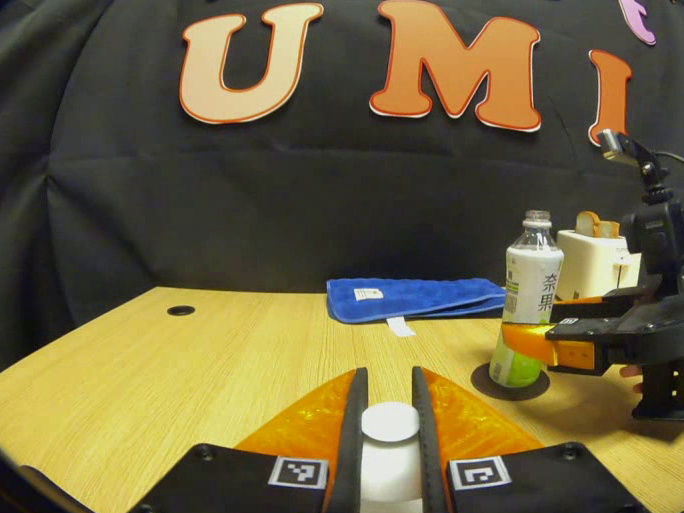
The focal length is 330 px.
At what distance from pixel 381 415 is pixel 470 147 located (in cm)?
56.5

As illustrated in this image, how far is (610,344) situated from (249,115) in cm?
67.4

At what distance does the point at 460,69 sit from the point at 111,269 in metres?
0.900

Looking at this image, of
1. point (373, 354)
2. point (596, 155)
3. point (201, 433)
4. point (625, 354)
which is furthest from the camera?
point (596, 155)

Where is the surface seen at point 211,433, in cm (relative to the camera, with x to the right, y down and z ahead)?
(-12.9, 18.9, 24.1)

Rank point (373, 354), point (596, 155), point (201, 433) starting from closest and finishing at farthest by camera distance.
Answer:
point (201, 433) → point (373, 354) → point (596, 155)

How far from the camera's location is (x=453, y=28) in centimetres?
46.1

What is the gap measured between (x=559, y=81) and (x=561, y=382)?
65.4cm

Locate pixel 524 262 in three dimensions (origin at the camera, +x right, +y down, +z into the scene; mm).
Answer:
(169, 8, 263)

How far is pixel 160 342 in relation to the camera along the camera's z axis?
423 mm

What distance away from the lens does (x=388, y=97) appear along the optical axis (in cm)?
52.4

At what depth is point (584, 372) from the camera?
18.5 centimetres

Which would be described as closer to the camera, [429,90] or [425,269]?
[429,90]

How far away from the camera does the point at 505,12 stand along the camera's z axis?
1.424ft

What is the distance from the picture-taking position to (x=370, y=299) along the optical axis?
0.575m

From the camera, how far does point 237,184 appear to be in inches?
23.82

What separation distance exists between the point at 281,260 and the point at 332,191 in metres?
0.193

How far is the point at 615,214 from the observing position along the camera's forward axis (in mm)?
538

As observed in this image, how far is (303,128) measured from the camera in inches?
22.11

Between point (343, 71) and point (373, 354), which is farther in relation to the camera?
point (343, 71)

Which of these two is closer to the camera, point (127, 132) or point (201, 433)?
point (201, 433)

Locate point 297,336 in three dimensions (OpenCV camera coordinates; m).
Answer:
(-0.072, 0.142, 0.485)

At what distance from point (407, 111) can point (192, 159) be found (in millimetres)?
444
